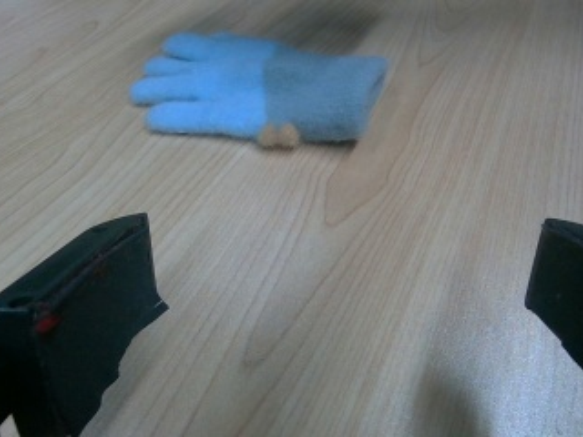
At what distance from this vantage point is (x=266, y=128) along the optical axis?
17.8cm

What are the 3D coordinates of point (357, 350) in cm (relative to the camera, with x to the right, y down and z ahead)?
(2.0, 4.0, 11.9)

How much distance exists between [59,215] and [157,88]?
0.269 feet

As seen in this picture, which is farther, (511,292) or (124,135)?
(124,135)

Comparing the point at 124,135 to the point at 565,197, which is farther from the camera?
the point at 124,135

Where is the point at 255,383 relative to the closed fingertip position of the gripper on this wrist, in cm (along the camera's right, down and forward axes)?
(-2.4, 4.0, 0.1)

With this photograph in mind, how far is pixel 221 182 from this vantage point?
0.168 metres

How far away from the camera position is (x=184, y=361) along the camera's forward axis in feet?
0.393

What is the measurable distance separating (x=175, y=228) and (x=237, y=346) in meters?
0.055

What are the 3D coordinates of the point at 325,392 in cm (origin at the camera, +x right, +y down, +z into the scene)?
(1.0, 4.9, 11.1)

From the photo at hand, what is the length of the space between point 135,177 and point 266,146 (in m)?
0.059

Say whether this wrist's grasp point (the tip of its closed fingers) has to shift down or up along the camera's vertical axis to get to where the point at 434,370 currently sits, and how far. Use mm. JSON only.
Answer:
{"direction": "down", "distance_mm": 37}

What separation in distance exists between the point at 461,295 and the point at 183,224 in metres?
0.104

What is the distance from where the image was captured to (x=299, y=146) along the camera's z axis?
181mm

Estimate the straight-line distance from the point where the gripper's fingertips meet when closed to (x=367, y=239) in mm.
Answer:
35

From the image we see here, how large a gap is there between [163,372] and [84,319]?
59mm

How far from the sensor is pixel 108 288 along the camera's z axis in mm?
72

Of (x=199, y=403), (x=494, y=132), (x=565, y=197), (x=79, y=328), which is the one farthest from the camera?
(x=494, y=132)

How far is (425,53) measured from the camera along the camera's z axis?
0.753 feet

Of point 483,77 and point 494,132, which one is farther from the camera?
point 483,77

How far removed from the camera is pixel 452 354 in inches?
4.58

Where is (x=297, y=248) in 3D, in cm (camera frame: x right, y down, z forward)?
(0.2, 1.1, 14.4)

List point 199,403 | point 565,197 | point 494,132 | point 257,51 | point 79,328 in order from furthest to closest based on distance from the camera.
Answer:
point 257,51 > point 494,132 > point 565,197 > point 199,403 > point 79,328

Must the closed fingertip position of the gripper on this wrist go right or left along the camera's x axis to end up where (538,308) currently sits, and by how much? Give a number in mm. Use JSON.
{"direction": "right", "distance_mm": 41}

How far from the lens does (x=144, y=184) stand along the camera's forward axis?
170 millimetres

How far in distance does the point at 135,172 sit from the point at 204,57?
0.079 metres

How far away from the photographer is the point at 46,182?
174 mm
